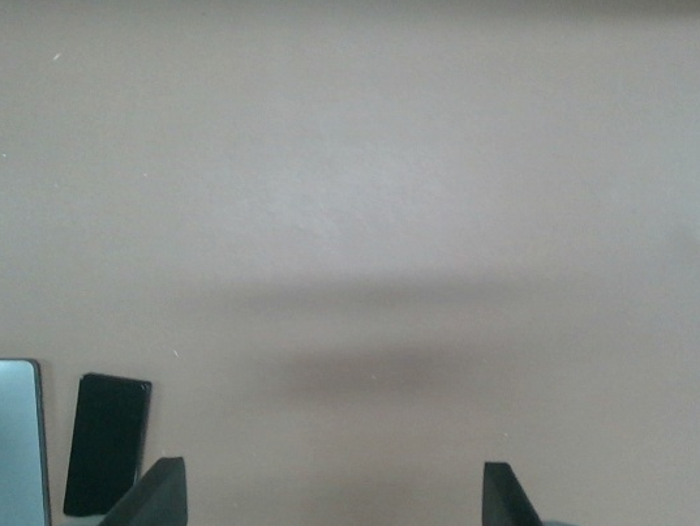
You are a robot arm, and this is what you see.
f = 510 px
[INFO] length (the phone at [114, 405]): 0.150 m.
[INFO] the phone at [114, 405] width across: 0.074 m.
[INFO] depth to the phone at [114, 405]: 0.523 m.
